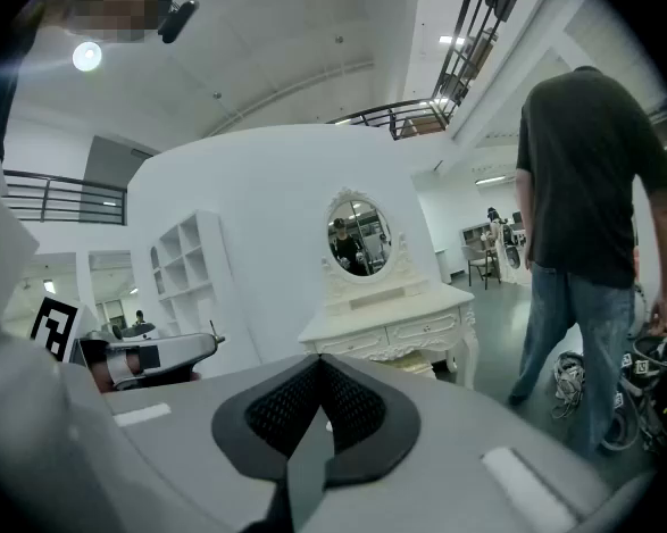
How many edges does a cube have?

Twelve.

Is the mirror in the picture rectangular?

No, it is oval.

What's the straight distance from the stool at pixel (415, 367) over to the table at pixel (395, 326)? (Unit: feet) Leave out the unit.

1.1

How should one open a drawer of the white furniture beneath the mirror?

Pull its front gently straight outwards.

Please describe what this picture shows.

A wide-angle view past a dark gripper shows a white room with an ornate dressing table against a curved wall, empty shelving on the left, and a person in a dark shirt and jeans standing on the right.

